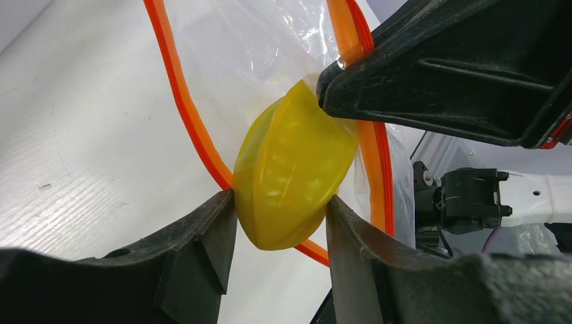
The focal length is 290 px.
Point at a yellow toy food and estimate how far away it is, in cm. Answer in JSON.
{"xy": [297, 153], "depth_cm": 12.3}
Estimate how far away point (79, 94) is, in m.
0.275
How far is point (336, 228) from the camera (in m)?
0.109
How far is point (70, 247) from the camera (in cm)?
24.9
